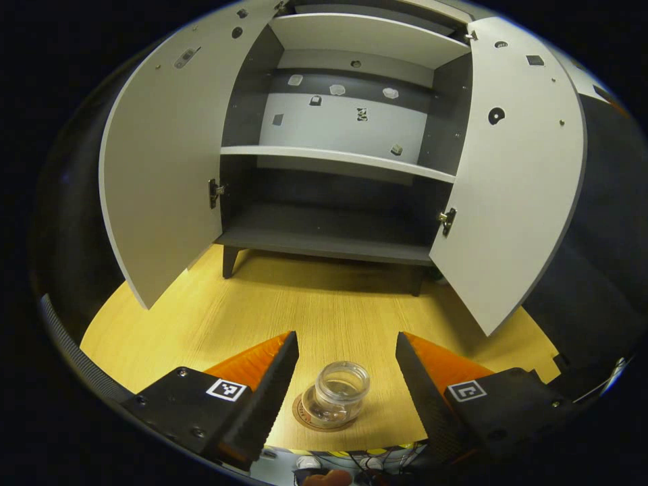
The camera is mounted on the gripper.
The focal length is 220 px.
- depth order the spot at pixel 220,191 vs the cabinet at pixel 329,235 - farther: the cabinet at pixel 329,235
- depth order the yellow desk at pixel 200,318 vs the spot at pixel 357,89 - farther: the spot at pixel 357,89
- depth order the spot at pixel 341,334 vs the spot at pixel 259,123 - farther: the spot at pixel 259,123
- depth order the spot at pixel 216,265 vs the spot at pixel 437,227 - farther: the spot at pixel 216,265
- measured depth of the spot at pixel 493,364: 26.0 cm
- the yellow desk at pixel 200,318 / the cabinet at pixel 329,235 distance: 31.8 cm
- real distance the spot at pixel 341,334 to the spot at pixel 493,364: 32.6 cm
